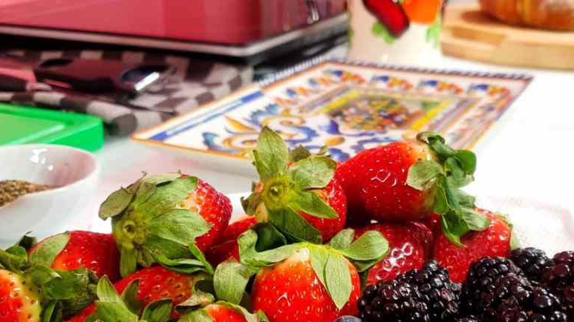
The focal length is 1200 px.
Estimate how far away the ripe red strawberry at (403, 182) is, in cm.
38.2
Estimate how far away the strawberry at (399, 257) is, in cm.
37.8
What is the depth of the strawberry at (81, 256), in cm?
36.3
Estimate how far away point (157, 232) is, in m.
0.354
